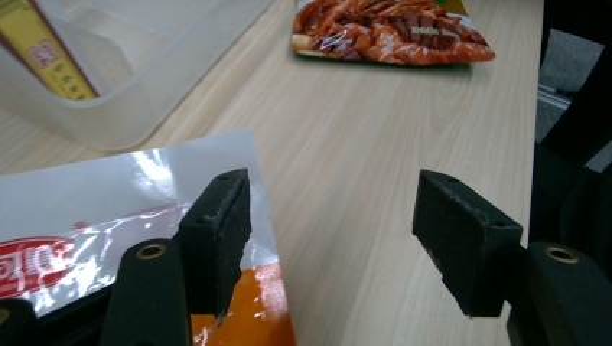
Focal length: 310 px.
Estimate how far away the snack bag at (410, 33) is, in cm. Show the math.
Real span ≈ 15.0 cm
Edges: (292, 33), (478, 33)
Span in pixels = 478 - 292 = 186 px
Distance from the camera = focal length * real span / span in pixels = 310 * 15.0 / 186 = 25.0 cm
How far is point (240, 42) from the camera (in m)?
0.252
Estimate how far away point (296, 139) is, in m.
0.207
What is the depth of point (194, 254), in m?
0.069
